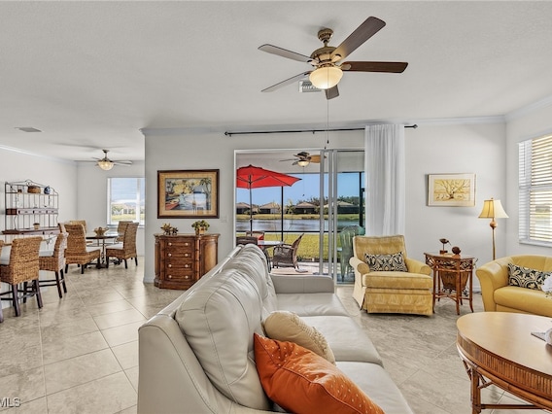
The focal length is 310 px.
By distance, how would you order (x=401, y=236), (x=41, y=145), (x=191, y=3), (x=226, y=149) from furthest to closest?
(x=41, y=145) > (x=226, y=149) > (x=401, y=236) > (x=191, y=3)

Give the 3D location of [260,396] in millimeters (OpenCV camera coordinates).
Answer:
(-55, 675, 1106)

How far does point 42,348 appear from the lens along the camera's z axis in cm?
280

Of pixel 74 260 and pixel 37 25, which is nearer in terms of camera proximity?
pixel 37 25

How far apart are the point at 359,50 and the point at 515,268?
9.73ft

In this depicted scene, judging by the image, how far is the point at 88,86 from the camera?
11.3 feet

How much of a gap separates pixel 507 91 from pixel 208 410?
15.0 feet

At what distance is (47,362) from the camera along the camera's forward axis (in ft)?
8.29

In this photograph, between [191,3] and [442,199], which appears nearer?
[191,3]

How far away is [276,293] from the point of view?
10.3 feet

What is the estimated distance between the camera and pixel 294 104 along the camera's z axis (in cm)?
416

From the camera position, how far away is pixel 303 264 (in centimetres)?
692

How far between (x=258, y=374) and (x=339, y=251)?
14.0 feet

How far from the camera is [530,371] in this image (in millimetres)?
1587

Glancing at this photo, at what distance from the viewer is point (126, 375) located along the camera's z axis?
7.82 feet

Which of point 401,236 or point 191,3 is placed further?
point 401,236

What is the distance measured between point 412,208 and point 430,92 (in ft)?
6.25

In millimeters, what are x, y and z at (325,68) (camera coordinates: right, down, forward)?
(357, -1016, 2301)

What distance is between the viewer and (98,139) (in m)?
6.04

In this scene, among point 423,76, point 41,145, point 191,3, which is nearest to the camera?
point 191,3

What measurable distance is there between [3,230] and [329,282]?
7.11 meters

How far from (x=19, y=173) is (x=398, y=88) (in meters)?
7.90

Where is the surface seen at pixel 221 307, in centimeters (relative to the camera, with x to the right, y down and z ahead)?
(-20, 36, 111)
